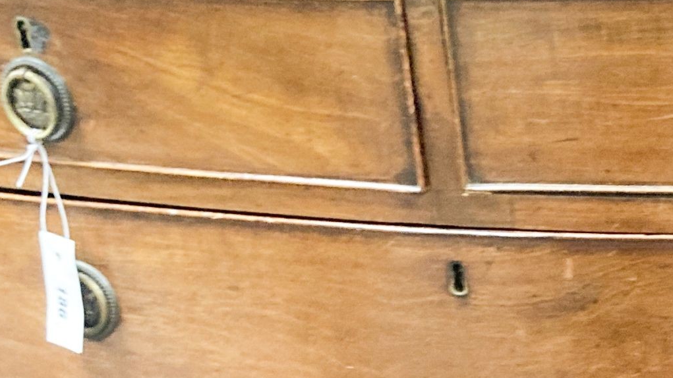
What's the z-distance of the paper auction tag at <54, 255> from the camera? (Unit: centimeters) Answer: Approximately 157.8 cm.
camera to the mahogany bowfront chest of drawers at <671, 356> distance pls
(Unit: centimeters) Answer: Approximately 148.9 cm.
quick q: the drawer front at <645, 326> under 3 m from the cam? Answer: Yes.
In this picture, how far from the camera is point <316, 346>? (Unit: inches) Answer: Approximately 61.2 in.
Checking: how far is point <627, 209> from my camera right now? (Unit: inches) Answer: Approximately 57.1 in.
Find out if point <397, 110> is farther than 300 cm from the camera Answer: No.
